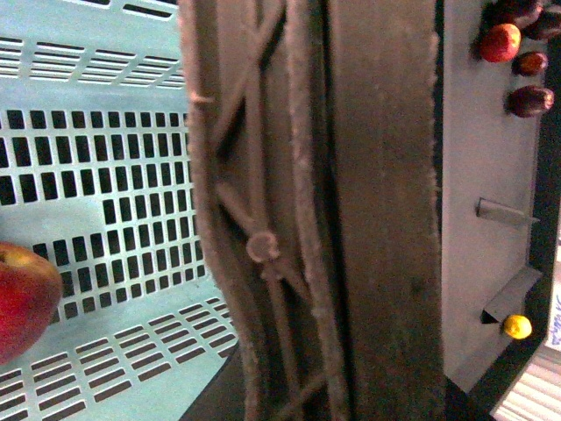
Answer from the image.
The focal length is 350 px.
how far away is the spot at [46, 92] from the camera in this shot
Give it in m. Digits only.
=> 0.246
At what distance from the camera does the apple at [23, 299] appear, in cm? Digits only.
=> 23.5
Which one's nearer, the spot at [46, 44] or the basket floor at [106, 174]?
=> spot at [46, 44]
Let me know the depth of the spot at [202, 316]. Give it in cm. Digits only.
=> 31.1
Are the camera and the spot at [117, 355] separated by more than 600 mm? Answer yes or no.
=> no
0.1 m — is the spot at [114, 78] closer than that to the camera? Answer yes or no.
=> no
